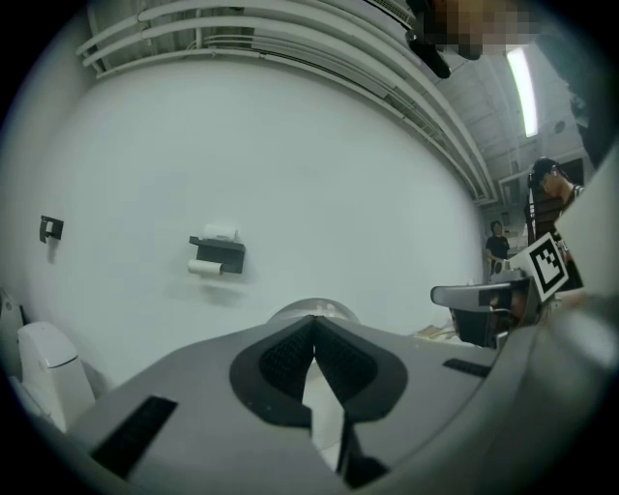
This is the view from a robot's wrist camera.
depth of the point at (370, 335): 0.07 metres
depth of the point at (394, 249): 0.76 metres
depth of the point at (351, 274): 0.64 metres
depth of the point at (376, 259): 0.70 metres
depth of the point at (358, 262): 0.66 metres
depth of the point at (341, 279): 0.62 metres
